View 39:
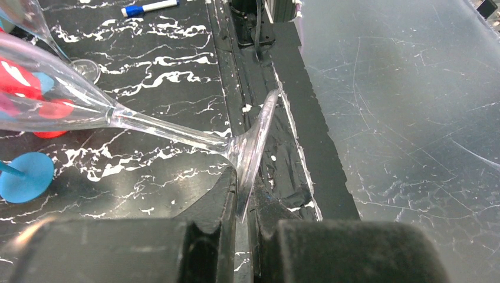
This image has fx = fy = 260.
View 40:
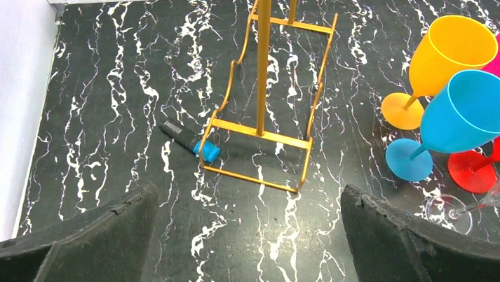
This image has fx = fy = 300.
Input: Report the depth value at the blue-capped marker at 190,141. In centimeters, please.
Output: 46.8 cm
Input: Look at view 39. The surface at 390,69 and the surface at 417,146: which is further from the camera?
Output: The surface at 390,69
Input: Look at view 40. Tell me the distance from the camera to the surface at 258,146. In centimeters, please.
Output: 48.4 cm
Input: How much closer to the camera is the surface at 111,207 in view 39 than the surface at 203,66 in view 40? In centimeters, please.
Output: 21.0 cm
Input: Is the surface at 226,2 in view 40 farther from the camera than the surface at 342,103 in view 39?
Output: Yes
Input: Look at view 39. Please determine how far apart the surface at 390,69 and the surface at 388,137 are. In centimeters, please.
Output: 13.8 cm
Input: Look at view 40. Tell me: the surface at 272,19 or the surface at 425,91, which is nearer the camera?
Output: The surface at 425,91
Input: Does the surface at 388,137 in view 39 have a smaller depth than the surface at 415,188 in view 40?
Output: Yes
